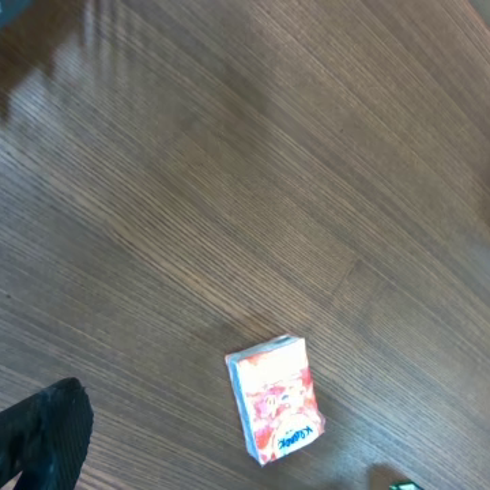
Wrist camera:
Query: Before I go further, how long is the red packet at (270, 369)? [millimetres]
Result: I'd put the red packet at (270, 369) at 75 mm.
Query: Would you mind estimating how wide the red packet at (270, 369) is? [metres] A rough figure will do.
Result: It measures about 0.05 m.
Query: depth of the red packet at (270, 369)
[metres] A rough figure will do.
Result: 0.29 m, roughly.
